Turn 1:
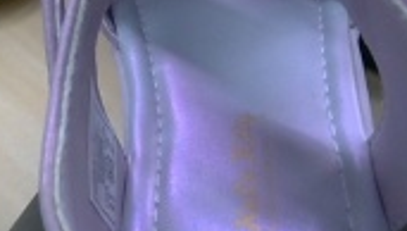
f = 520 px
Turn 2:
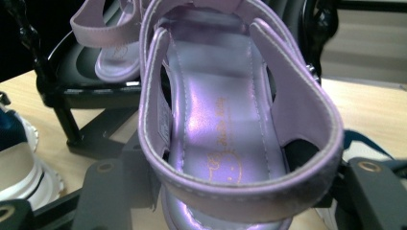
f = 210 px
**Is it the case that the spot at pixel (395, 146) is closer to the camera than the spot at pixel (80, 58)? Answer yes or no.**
No.

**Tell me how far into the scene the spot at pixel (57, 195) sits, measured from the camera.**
21.1 centimeters.

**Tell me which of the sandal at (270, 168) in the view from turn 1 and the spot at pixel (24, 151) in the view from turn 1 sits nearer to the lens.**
The sandal at (270, 168) in the view from turn 1.

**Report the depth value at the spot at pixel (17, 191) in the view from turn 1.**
18.9 centimeters.

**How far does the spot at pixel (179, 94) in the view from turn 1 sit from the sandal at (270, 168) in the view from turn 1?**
2.4 centimeters.

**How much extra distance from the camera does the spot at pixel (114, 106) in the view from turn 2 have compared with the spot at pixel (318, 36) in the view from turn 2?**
7.5 centimeters.

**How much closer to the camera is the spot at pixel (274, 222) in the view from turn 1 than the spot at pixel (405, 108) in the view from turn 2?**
26.9 centimeters.

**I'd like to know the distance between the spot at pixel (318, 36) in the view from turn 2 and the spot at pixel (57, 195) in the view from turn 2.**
26.6 centimeters.

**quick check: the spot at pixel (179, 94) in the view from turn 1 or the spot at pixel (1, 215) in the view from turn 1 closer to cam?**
The spot at pixel (179, 94) in the view from turn 1.

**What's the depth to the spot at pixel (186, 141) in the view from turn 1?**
9.9 centimeters.

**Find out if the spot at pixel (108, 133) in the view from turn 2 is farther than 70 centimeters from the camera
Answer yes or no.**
No.

